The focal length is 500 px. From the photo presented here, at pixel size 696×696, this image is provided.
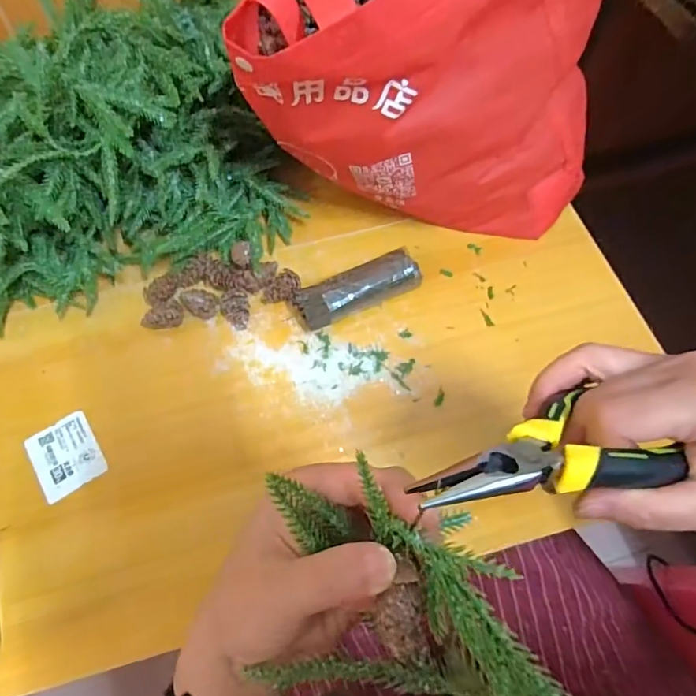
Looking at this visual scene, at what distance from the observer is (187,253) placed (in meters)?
0.44

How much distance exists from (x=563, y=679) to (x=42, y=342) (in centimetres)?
49.0

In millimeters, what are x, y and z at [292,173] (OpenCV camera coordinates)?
(-56, -171, 487)

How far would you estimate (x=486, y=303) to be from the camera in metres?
0.46

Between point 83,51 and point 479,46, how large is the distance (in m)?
0.30

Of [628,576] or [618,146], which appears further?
[618,146]

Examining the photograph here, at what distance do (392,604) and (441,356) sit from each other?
27.7 cm

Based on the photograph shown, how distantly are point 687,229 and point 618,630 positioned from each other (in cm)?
53.0

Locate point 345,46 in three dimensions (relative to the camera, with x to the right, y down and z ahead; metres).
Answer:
(-0.002, -0.179, 0.296)

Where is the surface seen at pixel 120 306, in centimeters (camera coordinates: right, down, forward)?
(-20.8, -3.8, 44.6)

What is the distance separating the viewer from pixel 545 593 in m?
0.39

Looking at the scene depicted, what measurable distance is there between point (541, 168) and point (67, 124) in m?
0.40

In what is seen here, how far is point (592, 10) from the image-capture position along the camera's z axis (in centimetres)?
41.5

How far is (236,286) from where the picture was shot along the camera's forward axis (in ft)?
1.44

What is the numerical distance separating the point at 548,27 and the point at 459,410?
0.969ft

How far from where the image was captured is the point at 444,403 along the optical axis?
0.42 m

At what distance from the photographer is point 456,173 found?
418mm

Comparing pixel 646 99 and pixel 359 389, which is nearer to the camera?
pixel 359 389

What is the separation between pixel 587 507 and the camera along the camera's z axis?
8.50 inches

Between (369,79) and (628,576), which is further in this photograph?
(628,576)

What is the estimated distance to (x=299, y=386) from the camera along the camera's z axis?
1.362 feet

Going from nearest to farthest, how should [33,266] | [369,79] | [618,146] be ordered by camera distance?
[369,79]
[33,266]
[618,146]

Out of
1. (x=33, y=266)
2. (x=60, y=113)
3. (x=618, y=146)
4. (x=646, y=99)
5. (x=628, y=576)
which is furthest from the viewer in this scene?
(x=618, y=146)
